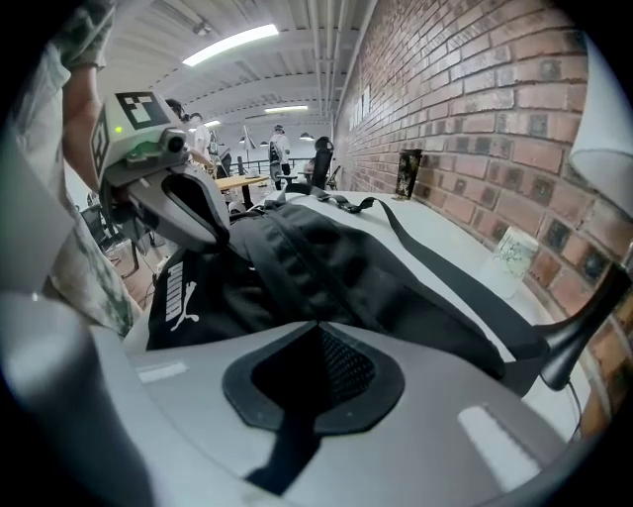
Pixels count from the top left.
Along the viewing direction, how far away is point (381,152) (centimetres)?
I'd say 86.1 centimetres.
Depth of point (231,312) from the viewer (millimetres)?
The depth is 96 millimetres.
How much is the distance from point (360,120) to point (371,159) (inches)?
Looks like 28.0 inches.
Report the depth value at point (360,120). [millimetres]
Roughly 1282 millimetres from the viewpoint.
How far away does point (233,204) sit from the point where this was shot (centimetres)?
About 189.9 centimetres from the camera.
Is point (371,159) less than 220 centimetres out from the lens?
yes
